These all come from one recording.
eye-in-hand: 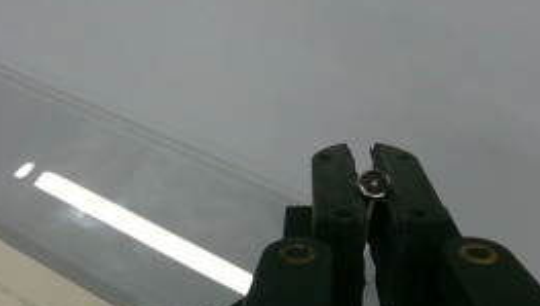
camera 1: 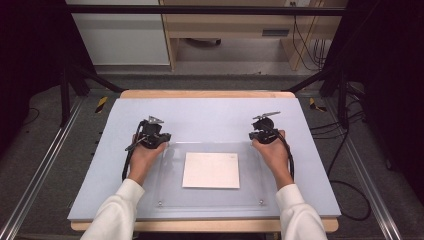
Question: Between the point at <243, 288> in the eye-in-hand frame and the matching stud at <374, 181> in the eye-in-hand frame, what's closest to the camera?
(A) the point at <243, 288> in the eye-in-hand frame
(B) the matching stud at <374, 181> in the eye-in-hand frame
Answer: B

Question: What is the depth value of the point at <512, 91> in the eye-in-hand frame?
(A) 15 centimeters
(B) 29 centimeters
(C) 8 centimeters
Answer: A

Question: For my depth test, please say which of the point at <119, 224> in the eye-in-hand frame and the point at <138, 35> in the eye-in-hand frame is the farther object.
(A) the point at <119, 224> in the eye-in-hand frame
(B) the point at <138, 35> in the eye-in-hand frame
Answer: B

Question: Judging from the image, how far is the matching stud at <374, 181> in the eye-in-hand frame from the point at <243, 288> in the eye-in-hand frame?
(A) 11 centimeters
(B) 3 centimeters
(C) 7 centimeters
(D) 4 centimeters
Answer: C

